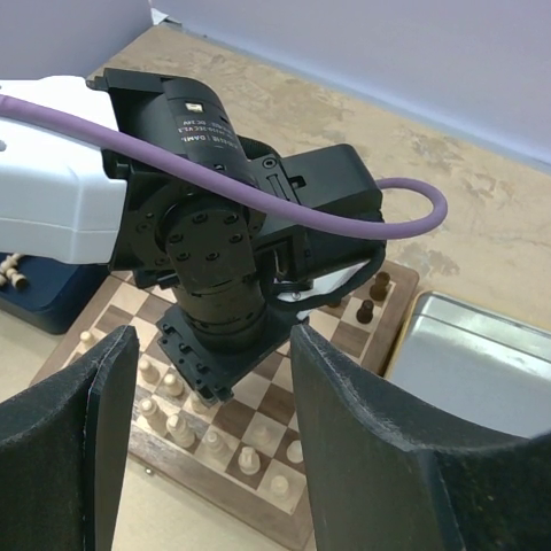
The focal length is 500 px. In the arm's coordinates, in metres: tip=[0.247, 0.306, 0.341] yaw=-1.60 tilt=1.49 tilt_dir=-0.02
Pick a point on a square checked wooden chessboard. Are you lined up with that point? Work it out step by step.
Square checked wooden chessboard: pixel (250, 421)
Where the gripper would land if it went straight down: (257, 513)
Error right in the picture ≈ -0.002 m
Error up in the picture ≈ 0.074 m
Picture right, in the arm's axes = (cos(yaw), sin(yaw)) = (cos(-1.60), sin(-1.60)) = (-0.029, -1.000)
Picture up, in the arm's axes = (-sin(yaw), cos(yaw)) = (1.000, -0.029)
Move = error right × picture right + error up × picture up = -0.002 × (-0.029, -1.000) + 0.074 × (1.000, -0.029) = (0.074, 0.000) m
New position = tip + move = (0.247, 0.306) + (0.074, 0.000) = (0.321, 0.306) m
Length of the move = √(0.074² + 0.000²) = 0.074 m
Lined up (within 0.02 m)? 0.074 ≥ 0.02, so no
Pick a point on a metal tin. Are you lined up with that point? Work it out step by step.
Metal tin: pixel (514, 378)
Where the gripper would land if it went straight down: (257, 513)
Error right in the picture ≈ 0.244 m
Error up in the picture ≈ 0.113 m
Picture right, in the arm's axes = (cos(yaw), sin(yaw)) = (cos(-1.60), sin(-1.60)) = (-0.029, -1.000)
Picture up, in the arm's axes = (-sin(yaw), cos(yaw)) = (1.000, -0.029)
Move = error right × picture right + error up × picture up = 0.244 × (-0.029, -1.000) + 0.113 × (1.000, -0.029) = (0.106, -0.247) m
New position = tip + move = (0.247, 0.306) + (0.106, -0.247) = (0.353, 0.059) m
Length of the move = √(0.106² + (-0.247)²) = 0.269 m
Lined up (within 0.02 m)? 0.269 ≥ 0.02, so no
